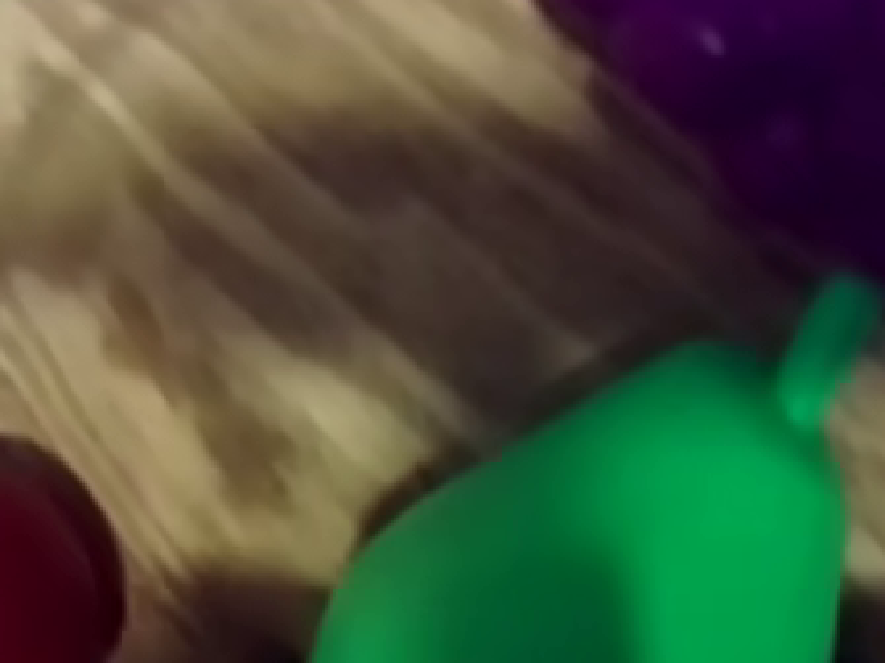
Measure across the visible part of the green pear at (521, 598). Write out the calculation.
True span ≈ 5.9 cm
Edge pixels: (346, 578), (837, 636)
Span in pixels = √((837 - 346)² + (636 - 578)²) = 494 px
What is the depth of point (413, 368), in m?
0.16
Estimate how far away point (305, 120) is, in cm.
15.3
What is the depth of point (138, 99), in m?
0.15
